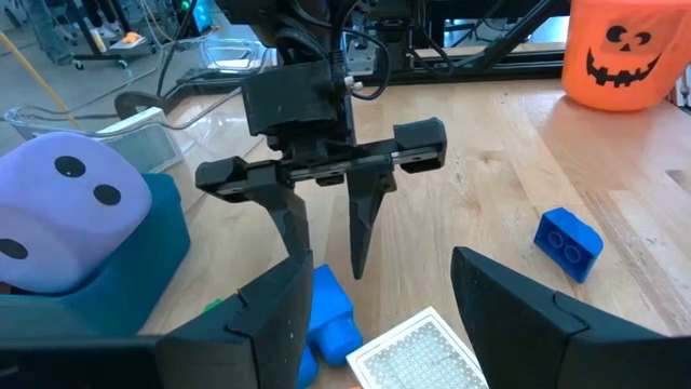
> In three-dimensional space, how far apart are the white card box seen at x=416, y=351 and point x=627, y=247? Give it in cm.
20.1 cm
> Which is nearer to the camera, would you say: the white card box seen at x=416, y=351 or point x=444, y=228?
the white card box seen at x=416, y=351
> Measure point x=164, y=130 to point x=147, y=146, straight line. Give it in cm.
2.7 cm
